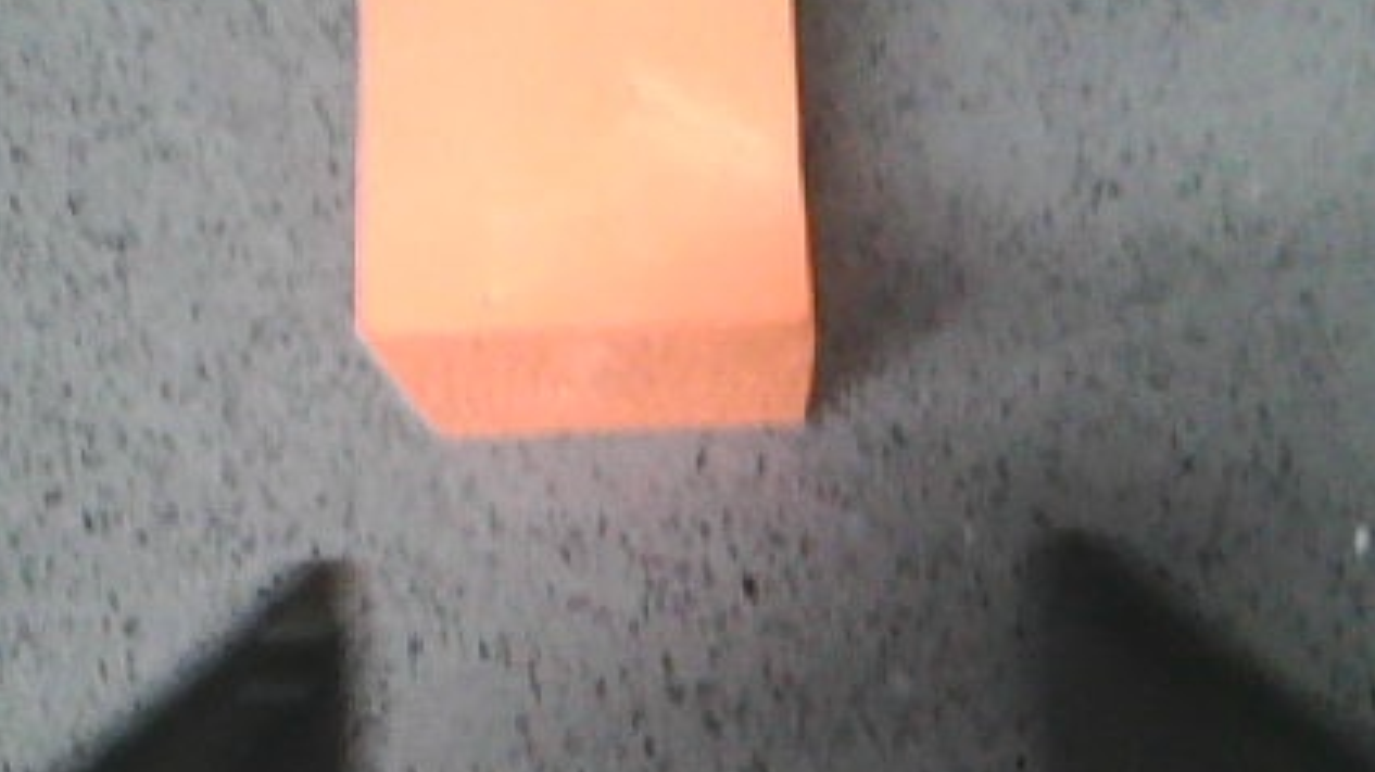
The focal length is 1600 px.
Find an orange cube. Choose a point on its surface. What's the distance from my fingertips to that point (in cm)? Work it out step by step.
Where the fingertips would meet: at (731, 669), depth: about 11.7 cm
Orange cube: at (581, 226), depth: about 20.7 cm
Ahead = object depth - fingertip depth = 20.7 - 11.7 = 9.0 cm
Right of the fingertips: about -1.7 cm
Down from the fingertips: about -3.2 cm
Distance = sqrt(ahead^2 + right^2 + down^2) = sqrt(9.0^2 + (-1.7)^2 + (-3.2)^2) = 9.7 cm
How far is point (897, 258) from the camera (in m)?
0.27
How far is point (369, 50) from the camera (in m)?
0.22
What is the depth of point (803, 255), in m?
0.20
